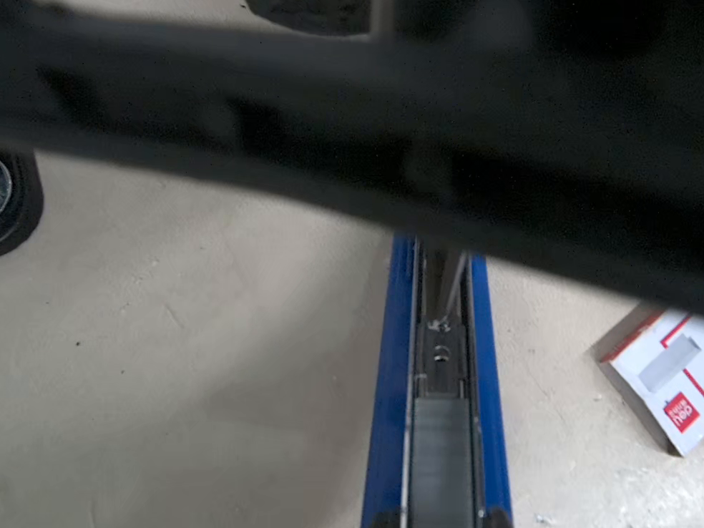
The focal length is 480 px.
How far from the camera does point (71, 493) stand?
0.18m

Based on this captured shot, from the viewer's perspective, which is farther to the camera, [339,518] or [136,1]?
[136,1]

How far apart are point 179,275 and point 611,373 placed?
16.7cm

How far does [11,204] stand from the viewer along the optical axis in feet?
0.65

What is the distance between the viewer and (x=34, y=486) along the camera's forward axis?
18.1cm

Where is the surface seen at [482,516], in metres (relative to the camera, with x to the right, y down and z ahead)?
(0.022, 0.040, 0.079)

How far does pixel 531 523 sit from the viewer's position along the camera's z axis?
161 millimetres

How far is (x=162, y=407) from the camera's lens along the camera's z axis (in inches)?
7.23

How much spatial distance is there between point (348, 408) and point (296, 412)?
0.02 metres

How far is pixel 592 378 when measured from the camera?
171 mm

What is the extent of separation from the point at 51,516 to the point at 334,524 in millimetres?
92

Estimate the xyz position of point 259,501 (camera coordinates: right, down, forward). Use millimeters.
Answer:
(-30, 76, 173)

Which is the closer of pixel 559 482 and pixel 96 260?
pixel 559 482

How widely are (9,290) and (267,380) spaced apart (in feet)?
0.32

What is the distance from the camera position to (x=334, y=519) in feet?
0.55

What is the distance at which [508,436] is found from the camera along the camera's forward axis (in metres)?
0.17

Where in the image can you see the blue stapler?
(394,369)

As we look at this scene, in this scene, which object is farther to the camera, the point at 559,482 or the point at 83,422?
the point at 83,422
